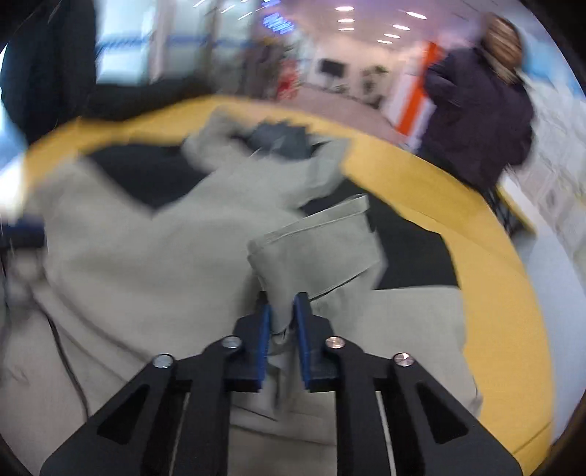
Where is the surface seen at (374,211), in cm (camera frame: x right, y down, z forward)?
(10.6, -3.3, 24.2)

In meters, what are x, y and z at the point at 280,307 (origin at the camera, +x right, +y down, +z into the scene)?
(0.000, 0.034, 0.111)

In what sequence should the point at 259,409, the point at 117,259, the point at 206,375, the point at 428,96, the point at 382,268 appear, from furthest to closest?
the point at 428,96 → the point at 382,268 → the point at 117,259 → the point at 259,409 → the point at 206,375

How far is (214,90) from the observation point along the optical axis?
0.644 m

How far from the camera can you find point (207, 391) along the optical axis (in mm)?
51

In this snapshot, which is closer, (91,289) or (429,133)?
(91,289)

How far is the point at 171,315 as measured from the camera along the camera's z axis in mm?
121

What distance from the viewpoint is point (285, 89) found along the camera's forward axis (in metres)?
3.804

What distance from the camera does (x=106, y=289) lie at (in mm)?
118

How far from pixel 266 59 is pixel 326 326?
478.5 centimetres

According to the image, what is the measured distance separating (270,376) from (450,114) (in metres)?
0.904

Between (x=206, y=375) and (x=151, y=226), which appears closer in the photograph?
(x=206, y=375)

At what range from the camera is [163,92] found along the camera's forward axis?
0.460 meters

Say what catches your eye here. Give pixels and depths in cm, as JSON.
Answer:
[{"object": "jacket", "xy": [128, 264], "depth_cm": 13.6}]

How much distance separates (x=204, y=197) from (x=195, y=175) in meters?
0.043

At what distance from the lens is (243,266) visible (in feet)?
0.519

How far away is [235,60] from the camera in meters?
2.751

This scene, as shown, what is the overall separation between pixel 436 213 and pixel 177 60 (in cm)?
281.1
